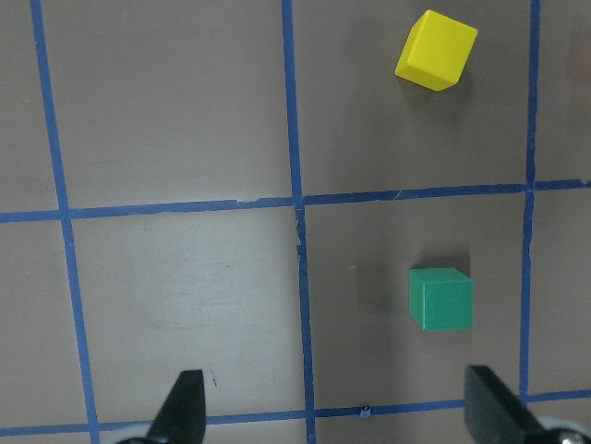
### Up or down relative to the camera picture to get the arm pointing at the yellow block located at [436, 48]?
up

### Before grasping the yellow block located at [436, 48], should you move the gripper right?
yep

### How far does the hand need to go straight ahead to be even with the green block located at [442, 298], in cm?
24.7

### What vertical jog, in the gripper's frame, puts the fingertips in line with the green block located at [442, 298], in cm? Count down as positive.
4.2

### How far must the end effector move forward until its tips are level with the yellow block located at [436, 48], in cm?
24.1

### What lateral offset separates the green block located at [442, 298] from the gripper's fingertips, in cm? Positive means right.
12.4

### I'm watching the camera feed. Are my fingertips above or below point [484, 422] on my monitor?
above

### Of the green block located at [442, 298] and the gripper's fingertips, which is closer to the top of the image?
the green block located at [442, 298]

